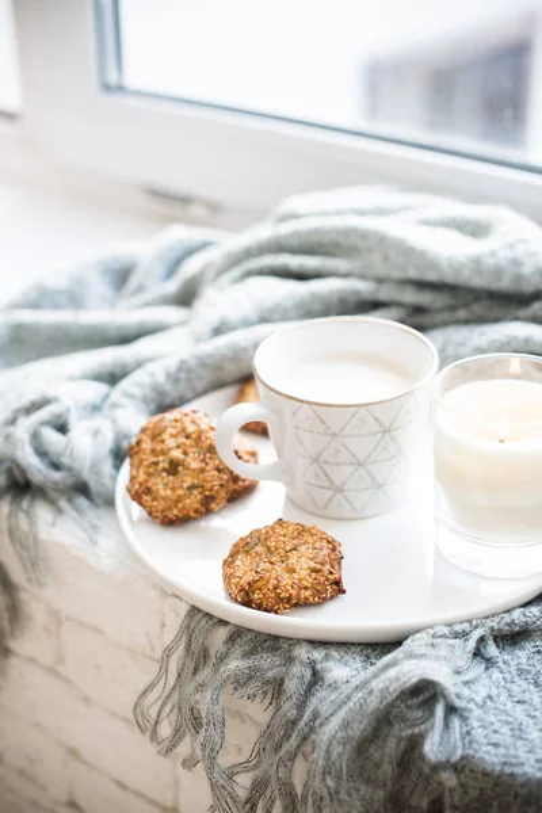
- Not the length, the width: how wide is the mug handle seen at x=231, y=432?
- 3.1 cm or so.
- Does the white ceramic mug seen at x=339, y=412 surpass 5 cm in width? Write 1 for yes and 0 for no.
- 1
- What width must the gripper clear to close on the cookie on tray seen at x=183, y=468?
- 6.2 cm wide.
